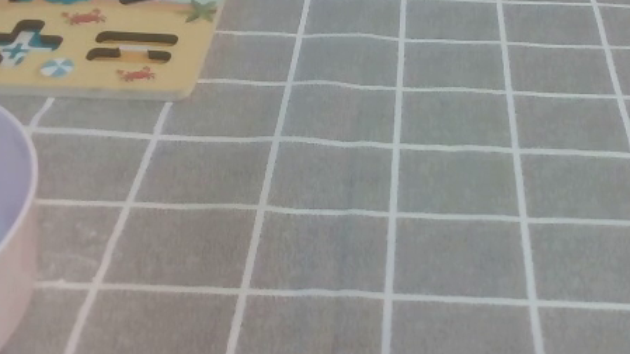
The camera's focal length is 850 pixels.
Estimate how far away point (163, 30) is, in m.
0.404
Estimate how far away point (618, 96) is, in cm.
37.5
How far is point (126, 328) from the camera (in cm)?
27.6
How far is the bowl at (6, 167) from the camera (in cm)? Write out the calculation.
Actual size ≈ 7.8 cm
Edges: (5, 110), (5, 343)
Size in the image = 343 - 110 = 233 px
Depth = focal length * actual size / size in the image = 850 * 7.8 / 233 = 28.5 cm
